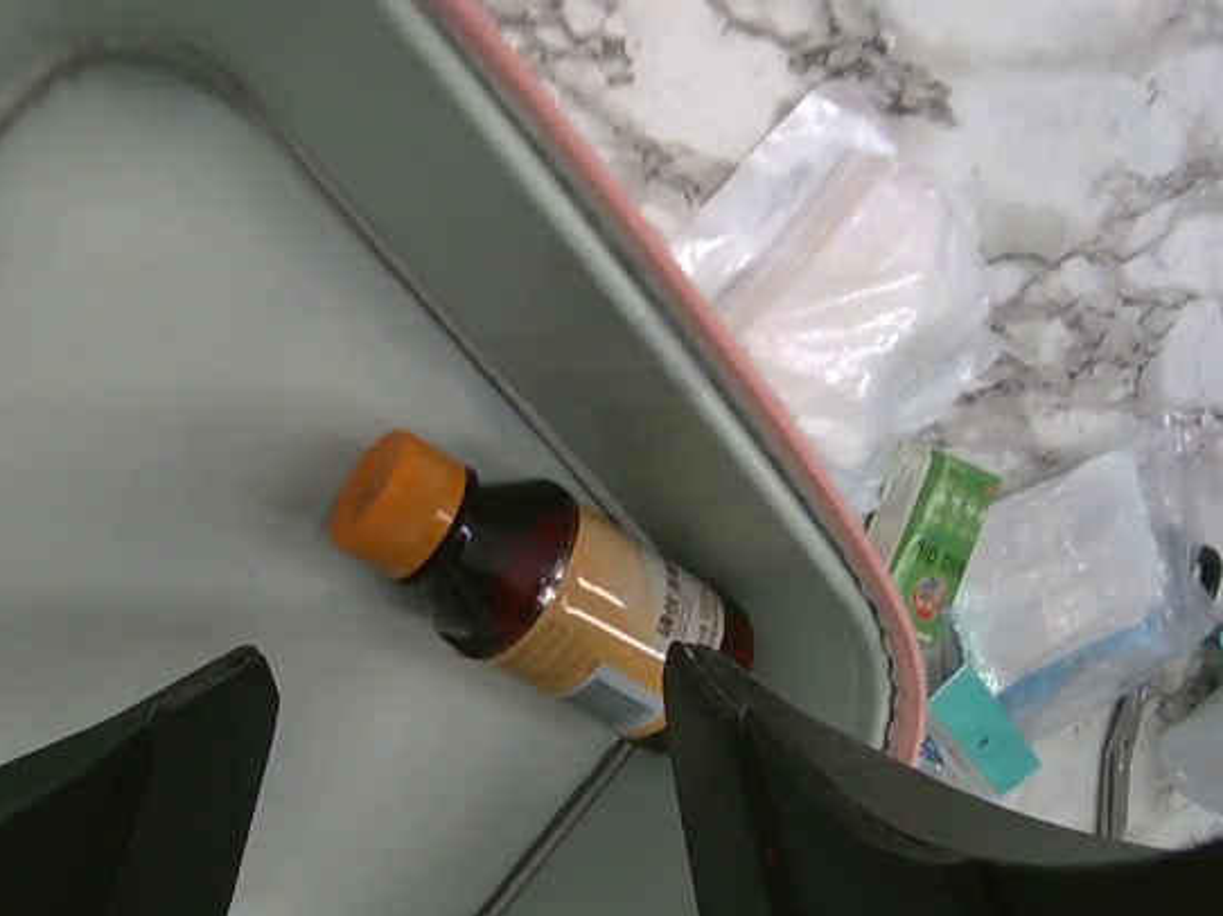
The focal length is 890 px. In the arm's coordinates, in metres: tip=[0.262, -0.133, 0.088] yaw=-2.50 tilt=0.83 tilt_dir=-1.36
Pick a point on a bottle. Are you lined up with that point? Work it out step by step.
Bottle: pixel (538, 587)
Spot straight below the gripper: (345, 590)
Gap right in the image ≈ 0.027 m
Gap up in the image ≈ 0.006 m
Image right, in the arm's axes = (cos(yaw), sin(yaw)) = (cos(-2.50), sin(-2.50)) = (-0.801, -0.598)
Image up, in the arm's axes = (-sin(yaw), cos(yaw)) = (0.598, -0.801)
Move = gap right × image right + gap up × image up = 0.027 × (-0.801, -0.598) + 0.006 × (0.598, -0.801) = (-0.018, -0.021) m
Goal = tip + move = (0.262, -0.133) + (-0.018, -0.021) = (0.244, -0.154) m
Length of the move = √((-0.018)² + (-0.021)²) = 0.028 m
Lined up (within 0.02 m)? 0.028 ≥ 0.02, so no
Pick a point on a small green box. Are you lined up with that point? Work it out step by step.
Small green box: pixel (924, 529)
Spot straight below the gripper: (345, 590)
Gap right in the image ≈ 0.176 m
Gap up in the image ≈ 0.008 m
Image right, in the arm's axes = (cos(yaw), sin(yaw)) = (cos(-2.50), sin(-2.50)) = (-0.801, -0.598)
Image up, in the arm's axes = (-sin(yaw), cos(yaw)) = (0.598, -0.801)
Move = gap right × image right + gap up × image up = 0.176 × (-0.801, -0.598) + 0.008 × (0.598, -0.801) = (-0.136, -0.112) m
Goal = tip + move = (0.262, -0.133) + (-0.136, -0.112) = (0.126, -0.245) m
Length of the move = √((-0.136)² + (-0.112)²) = 0.176 m
Lined up (within 0.02 m)? 0.176 ≥ 0.02, so no
